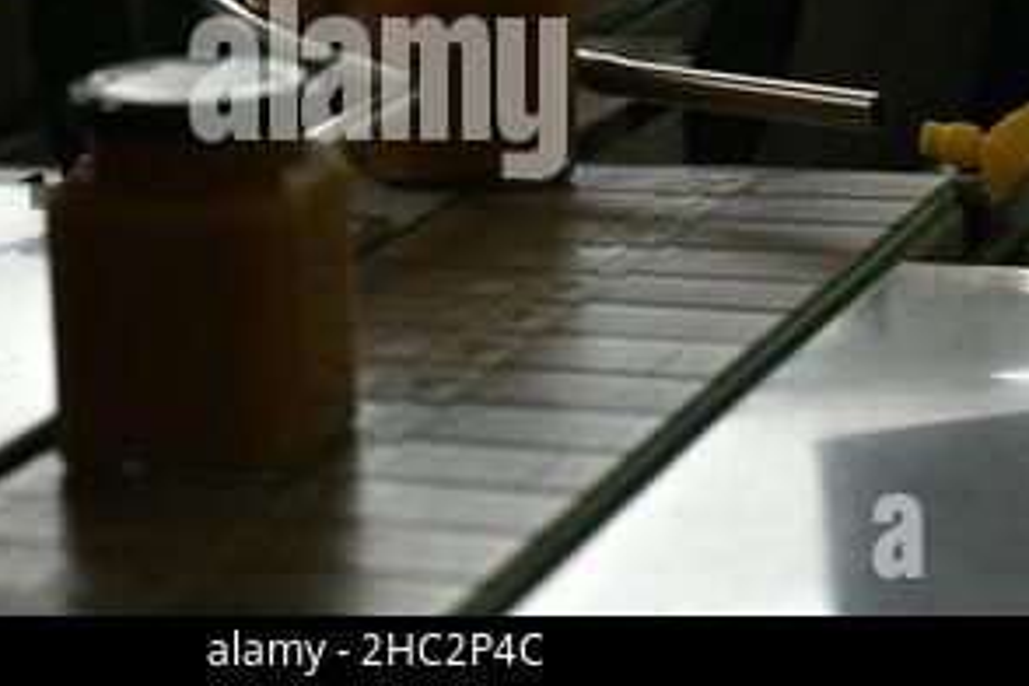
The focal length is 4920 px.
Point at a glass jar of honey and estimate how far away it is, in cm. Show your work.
Position in the image: (201, 274)
Edges: (190, 61), (208, 463)
Apparent size = √((208 − 190)² + (463 − 61)²) = 402 px
Real size ≈ 10.7 cm
Depth = focal length × real size / apparent size = 4920 × 10.7 / 402 = 131.0 cm
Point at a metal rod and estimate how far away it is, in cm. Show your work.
Position in the image: (624, 78)
Edges: (204, 1), (883, 120)
Apparent size = √((883 − 204)² + (120 − 1)²) = 689 px
Real size ≈ 22.5 cm
Depth = focal length × real size / apparent size = 4920 × 22.5 / 689 = 160.7 cm
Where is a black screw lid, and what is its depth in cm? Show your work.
Position in the image: (180, 89)
Edges: (71, 103), (302, 82)
Apparent size = √((302 − 71)² + (103 − 82)²) = 232 px
Real size ≈ 6.1 cm
Depth = focal length × real size / apparent size = 4920 × 6.1 / 232 = 129.4 cm
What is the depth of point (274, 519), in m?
1.302
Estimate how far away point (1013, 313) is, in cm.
147.4
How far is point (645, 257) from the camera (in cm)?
151.9
